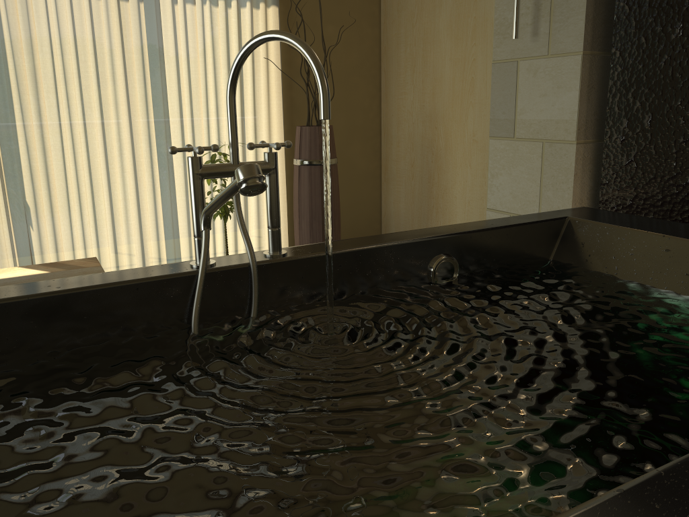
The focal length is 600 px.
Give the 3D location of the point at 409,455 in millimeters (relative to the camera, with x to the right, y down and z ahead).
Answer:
(83, 262, 759)

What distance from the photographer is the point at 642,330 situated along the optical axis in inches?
45.5

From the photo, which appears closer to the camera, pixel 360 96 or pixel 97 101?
pixel 97 101

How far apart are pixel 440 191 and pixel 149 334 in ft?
8.17

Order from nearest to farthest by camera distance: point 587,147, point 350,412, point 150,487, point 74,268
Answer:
point 150,487 → point 350,412 → point 587,147 → point 74,268

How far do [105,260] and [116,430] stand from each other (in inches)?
100

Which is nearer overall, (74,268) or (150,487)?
(150,487)

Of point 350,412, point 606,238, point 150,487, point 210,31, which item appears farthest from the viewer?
point 210,31

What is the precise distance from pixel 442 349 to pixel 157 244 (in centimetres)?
257

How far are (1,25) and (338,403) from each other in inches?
109

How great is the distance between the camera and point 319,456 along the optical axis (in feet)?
2.47

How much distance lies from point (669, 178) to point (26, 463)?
6.19 ft

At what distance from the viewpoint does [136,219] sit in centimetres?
325

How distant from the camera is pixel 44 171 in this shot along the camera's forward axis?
2.99 meters

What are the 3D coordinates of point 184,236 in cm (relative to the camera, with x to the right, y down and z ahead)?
(-91, -7, 340)

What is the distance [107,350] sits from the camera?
1105mm

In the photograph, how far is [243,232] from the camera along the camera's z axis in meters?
1.25

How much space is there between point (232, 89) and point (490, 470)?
33.7 inches

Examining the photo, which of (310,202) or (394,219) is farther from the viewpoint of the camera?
(394,219)

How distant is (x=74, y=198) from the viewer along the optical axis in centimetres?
308

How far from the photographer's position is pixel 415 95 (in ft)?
11.6

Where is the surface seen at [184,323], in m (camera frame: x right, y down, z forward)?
(-0.33, 0.15, 1.21)

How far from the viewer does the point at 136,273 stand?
3.92 ft
